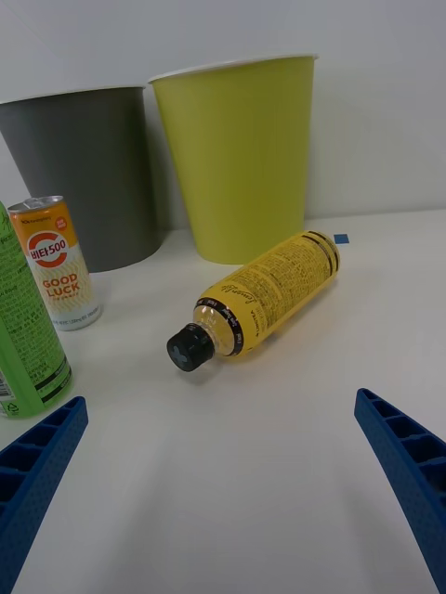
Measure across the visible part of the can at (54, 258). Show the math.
Actual size ≈ 14.0 cm
Edge pixels: (34, 198), (77, 328)
Apparent size = √((77 − 34)² + (328 − 198)²) = 137 px
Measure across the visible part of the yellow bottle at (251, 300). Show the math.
Actual size ≈ 5.9 cm
Edge pixels: (230, 275), (275, 328)
Apparent size = √((275 − 230)² + (328 − 275)²) = 70 px
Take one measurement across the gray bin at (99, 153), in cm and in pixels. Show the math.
Actual size ≈ 16.6 cm
Edge pixels: (27, 187), (149, 174)
Apparent size = √((149 − 27)² + (187 − 174)²) = 123 px
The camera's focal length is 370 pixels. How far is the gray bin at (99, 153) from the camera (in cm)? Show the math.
Distance from the camera = focal length × actual size / apparent size = 370 × 16.6 / 123 = 49.9 cm
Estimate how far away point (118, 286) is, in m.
0.48
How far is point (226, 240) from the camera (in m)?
0.48
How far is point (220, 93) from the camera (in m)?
0.38
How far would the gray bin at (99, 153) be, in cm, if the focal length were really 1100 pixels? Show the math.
Distance from the camera = focal length × actual size / apparent size = 1100 × 16.6 / 123 = 148.5 cm
